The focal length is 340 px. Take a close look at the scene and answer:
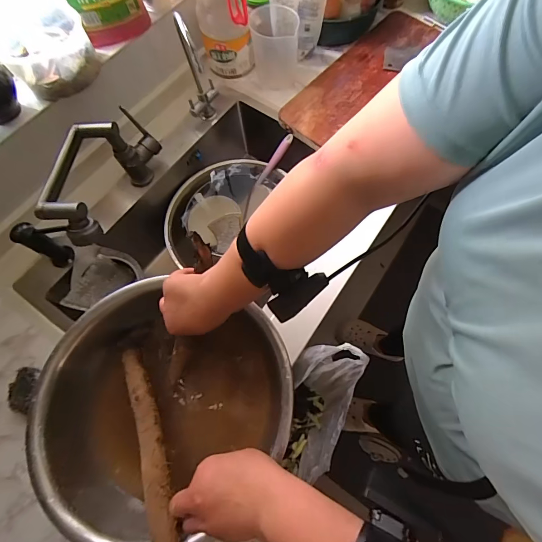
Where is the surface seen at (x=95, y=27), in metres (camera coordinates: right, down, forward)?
(-0.322, -0.454, 0.639)

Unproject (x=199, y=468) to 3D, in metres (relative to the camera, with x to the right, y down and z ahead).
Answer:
(-0.075, 0.213, 0.391)

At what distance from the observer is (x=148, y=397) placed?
0.53 metres

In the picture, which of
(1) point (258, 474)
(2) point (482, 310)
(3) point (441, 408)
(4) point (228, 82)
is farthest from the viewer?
(4) point (228, 82)

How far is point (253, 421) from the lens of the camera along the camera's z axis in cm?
56.2

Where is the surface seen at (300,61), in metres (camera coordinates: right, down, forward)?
(0.079, -0.540, 0.844)

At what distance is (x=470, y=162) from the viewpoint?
0.23 meters

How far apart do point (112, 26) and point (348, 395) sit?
2.665 ft

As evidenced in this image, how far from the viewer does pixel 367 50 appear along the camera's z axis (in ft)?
2.69

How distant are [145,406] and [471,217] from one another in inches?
19.35

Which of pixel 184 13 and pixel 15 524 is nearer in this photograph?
pixel 15 524

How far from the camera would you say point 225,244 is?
2.500ft

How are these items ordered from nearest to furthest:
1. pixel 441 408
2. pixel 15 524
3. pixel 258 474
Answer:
pixel 441 408
pixel 258 474
pixel 15 524

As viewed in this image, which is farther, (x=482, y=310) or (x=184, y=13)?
(x=184, y=13)

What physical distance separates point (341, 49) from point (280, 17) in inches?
7.87

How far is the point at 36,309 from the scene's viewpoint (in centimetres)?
66.1

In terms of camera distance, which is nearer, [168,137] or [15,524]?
[15,524]

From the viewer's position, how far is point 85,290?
0.69 metres

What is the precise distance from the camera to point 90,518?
46.5 centimetres

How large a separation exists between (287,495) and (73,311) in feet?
1.74

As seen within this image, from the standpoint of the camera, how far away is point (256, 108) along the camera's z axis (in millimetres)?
822

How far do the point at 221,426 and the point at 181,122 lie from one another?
0.65 m

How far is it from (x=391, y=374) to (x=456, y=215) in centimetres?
112.2
